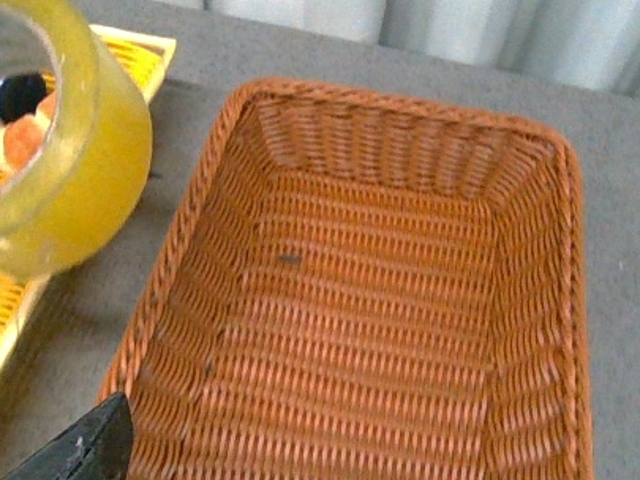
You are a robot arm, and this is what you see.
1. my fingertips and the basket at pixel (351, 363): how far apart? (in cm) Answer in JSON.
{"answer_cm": 29}
